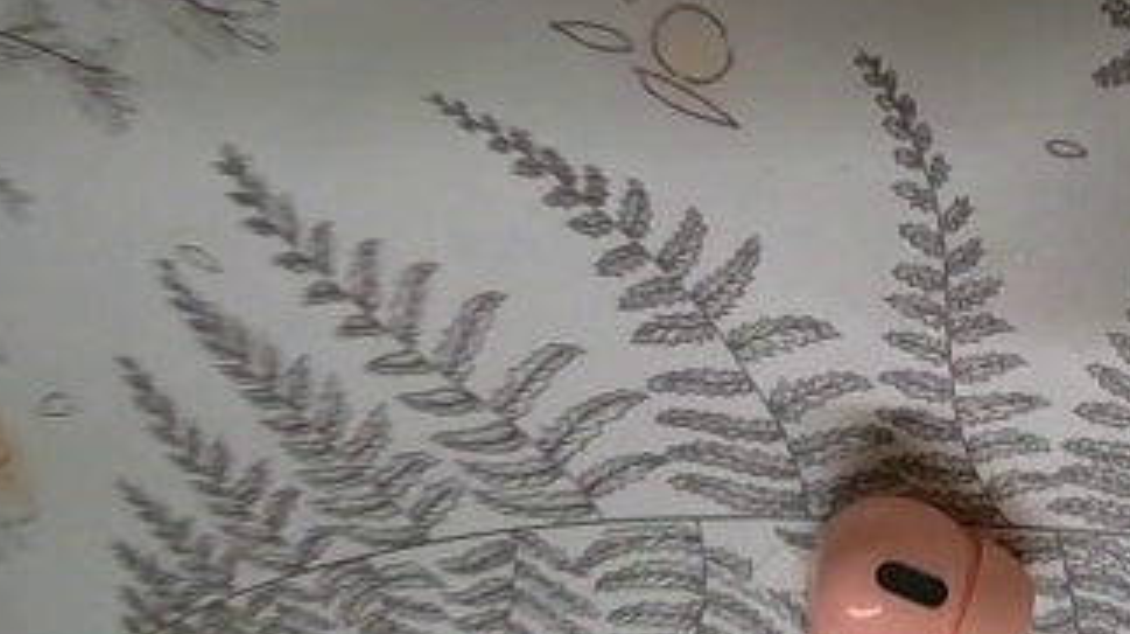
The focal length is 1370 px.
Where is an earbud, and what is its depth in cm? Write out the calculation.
Position in the image: (911, 586)
Edges: (809, 614), (1030, 614)
Apparent size = 1030 - 809 = 221 px
Actual size ≈ 2.1 cm
Depth = focal length · actual size / apparent size = 1370 · 2.1 / 221 = 13.0 cm
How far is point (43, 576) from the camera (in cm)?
19.6
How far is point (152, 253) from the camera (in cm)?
15.7
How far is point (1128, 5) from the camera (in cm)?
10.7
